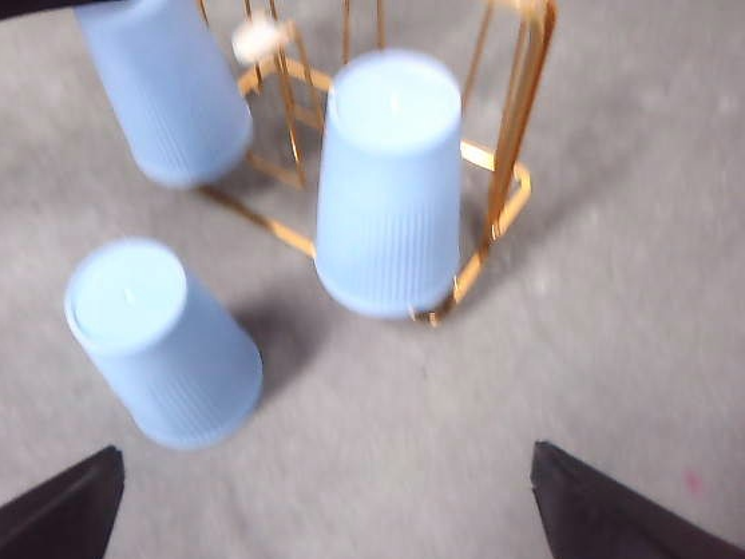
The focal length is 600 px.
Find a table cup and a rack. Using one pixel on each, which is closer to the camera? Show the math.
Table cup: at (162, 341), depth ≈ 26.8 cm
Rack: at (511, 161), depth ≈ 30.9 cm
Depths: 26.8 < 30.9
Answer: table cup
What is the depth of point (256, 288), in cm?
39.5
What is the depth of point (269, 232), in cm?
41.4
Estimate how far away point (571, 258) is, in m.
0.381
